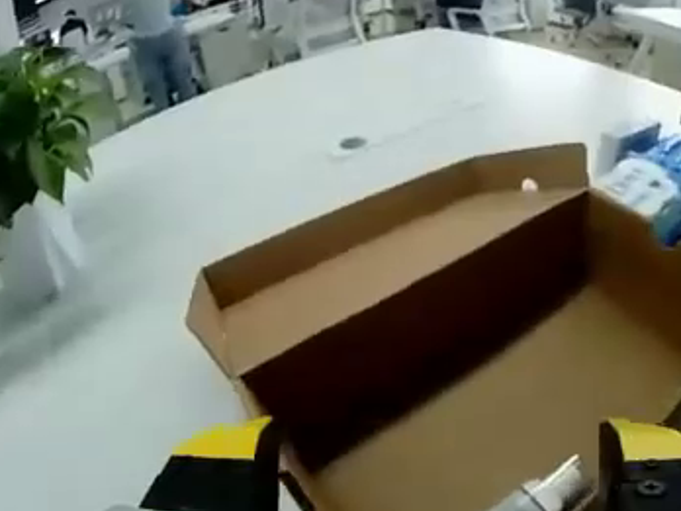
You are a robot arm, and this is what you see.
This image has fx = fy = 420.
what depth is the table seen at (372, 91) at
Use a full sentence. The table seen at (372, 91) sits 76.3 cm from the camera.
what depth is the brown cardboard shoe box seen at (460, 365) at
Use a full sentence. The brown cardboard shoe box seen at (460, 365) sits 28.6 cm from the camera.
what depth is the blue soft pack seen at (666, 183) at
Use a full sentence. The blue soft pack seen at (666, 183) sits 29.7 cm from the camera.
what depth is the spot at (196, 141) at
Use a full sentence. The spot at (196, 141) sits 72.3 cm from the camera.
